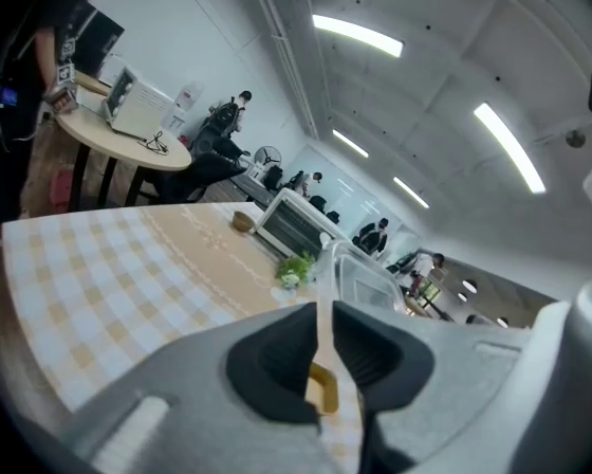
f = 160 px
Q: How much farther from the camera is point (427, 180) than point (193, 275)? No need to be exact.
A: The depth of point (427, 180) exceeds that of point (193, 275) by 3.2 m.
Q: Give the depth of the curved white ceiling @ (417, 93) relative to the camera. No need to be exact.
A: The depth of the curved white ceiling @ (417, 93) is 1.7 m.
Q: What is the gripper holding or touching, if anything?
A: It seems to have a yellow object with a pale handle between its black fingers.
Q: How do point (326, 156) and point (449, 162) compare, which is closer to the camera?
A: Of point (449, 162) and point (326, 156), the one nearer the lens is point (449, 162).
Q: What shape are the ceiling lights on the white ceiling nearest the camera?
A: Long, narrow strips
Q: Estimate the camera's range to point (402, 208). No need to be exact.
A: From where the picture was taken, point (402, 208) is about 4.6 m away.
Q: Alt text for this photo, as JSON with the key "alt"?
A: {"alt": "Tilted wide-angle view from a gripper over a table with a checked cloth, in a bright room with several people in the background"}
